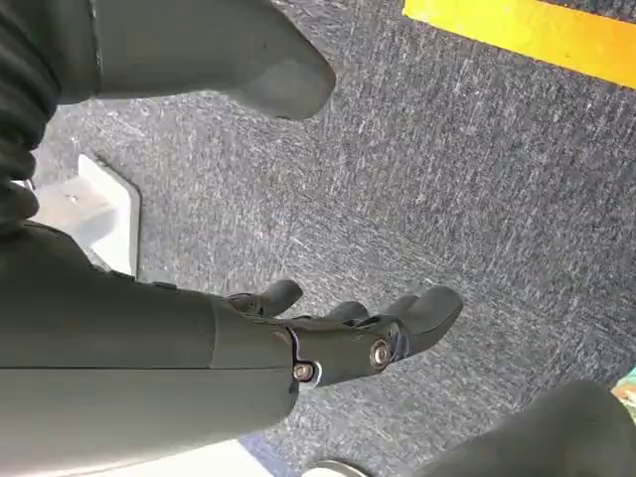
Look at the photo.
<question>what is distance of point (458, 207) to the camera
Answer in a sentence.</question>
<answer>The camera is separated from point (458, 207) by 26.8 in.</answer>
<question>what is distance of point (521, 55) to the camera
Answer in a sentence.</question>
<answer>The camera is separated from point (521, 55) by 22.3 in.</answer>
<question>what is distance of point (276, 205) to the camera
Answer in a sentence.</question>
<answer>The camera is separated from point (276, 205) by 37.3 in.</answer>
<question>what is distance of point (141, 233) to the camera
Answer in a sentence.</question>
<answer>The camera is separated from point (141, 233) by 53.2 in.</answer>
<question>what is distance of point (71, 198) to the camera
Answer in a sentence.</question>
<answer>The camera is separated from point (71, 198) by 55.4 in.</answer>
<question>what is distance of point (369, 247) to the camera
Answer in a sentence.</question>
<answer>The camera is separated from point (369, 247) by 32.2 in.</answer>
